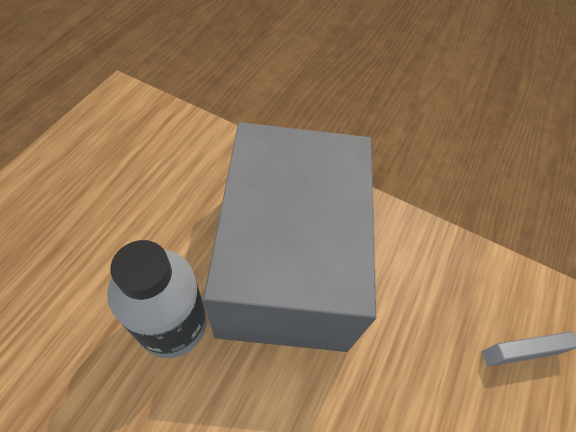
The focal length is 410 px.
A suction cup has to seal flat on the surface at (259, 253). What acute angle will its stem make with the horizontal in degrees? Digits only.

90

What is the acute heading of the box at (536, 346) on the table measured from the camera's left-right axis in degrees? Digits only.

9

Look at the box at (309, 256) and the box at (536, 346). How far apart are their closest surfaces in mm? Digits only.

105

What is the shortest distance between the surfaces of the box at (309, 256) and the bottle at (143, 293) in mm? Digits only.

8

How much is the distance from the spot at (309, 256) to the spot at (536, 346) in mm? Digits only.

187

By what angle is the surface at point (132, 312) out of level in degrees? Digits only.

59

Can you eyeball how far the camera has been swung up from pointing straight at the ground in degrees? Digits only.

31

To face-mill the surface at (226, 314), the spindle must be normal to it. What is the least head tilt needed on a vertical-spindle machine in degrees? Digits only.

90

